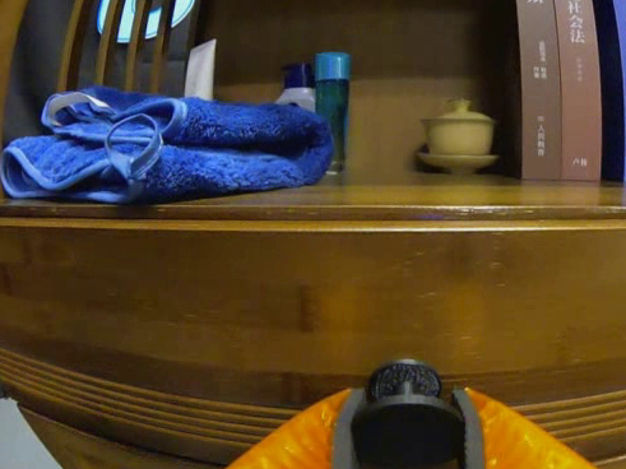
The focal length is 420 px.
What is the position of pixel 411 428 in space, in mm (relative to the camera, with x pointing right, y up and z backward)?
(26, -67, -110)

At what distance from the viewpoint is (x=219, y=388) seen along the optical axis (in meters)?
0.155

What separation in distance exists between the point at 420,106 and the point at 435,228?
0.391 m

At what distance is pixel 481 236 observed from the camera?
127 mm

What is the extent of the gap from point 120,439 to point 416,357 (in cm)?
16.0

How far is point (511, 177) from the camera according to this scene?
1.086 feet

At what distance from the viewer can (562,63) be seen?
28.0 cm

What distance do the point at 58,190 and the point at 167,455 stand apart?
16.0 cm

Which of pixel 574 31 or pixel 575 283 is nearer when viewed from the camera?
pixel 575 283

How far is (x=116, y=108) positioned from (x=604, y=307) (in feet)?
1.006

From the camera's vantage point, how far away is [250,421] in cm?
15.5

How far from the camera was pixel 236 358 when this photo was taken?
0.151 m

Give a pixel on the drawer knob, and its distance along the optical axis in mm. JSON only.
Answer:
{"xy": [404, 413], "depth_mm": 110}

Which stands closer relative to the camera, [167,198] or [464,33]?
[167,198]

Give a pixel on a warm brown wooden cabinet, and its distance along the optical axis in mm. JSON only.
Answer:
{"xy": [403, 297], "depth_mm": 135}

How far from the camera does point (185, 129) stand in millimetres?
198

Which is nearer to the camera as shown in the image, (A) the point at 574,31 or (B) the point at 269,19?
(A) the point at 574,31

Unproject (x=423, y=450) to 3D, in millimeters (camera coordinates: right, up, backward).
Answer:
(30, -77, -110)

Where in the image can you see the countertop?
(403, 198)

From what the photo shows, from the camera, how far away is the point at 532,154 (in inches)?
12.14
